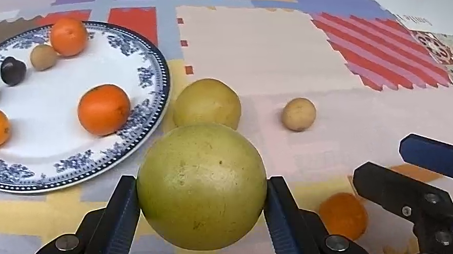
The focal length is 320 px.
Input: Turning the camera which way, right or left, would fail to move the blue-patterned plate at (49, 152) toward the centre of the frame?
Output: Right.
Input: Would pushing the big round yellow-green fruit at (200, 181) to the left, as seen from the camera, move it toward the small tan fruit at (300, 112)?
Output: No.
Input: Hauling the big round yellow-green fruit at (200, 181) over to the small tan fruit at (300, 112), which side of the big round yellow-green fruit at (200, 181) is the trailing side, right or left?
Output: Left.
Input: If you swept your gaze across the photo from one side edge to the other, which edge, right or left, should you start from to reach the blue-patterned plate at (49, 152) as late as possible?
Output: Right.
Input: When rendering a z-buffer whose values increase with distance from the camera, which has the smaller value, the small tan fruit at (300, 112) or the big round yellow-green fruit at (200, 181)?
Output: The big round yellow-green fruit.
